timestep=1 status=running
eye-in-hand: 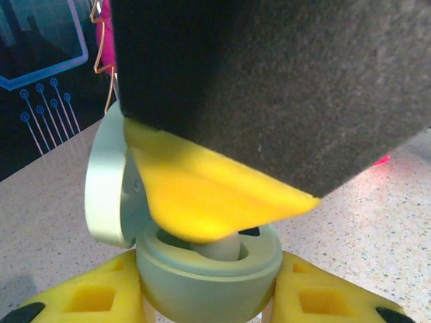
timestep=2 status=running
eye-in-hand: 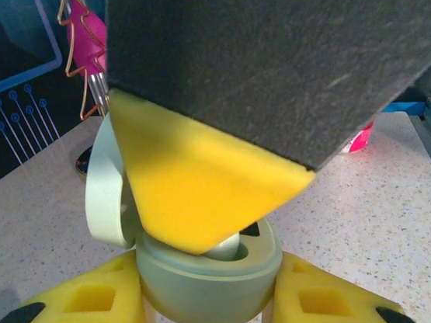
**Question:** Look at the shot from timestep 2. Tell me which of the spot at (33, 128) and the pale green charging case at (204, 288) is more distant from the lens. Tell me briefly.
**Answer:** The farther one is the spot at (33, 128).

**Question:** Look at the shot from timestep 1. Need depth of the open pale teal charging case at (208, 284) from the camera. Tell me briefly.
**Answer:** I'd estimate 0.063 m.

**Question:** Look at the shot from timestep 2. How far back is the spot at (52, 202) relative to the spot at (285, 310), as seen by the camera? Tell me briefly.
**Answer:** 0.400 m behind.

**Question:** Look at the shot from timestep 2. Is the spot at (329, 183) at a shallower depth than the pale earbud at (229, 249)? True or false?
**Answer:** false

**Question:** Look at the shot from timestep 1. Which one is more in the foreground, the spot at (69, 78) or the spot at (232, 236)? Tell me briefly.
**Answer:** The spot at (232, 236), it seems.

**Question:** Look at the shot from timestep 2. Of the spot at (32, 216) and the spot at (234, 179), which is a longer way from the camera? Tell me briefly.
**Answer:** The spot at (32, 216) sits farther back.

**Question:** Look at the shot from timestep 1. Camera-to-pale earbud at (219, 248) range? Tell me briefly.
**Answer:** 0.073 m.

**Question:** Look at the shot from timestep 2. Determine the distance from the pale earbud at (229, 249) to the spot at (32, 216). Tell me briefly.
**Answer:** Around 0.457 m, point to point.

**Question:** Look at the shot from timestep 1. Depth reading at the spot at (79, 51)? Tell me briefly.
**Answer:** It's roughly 0.674 m from the lens.

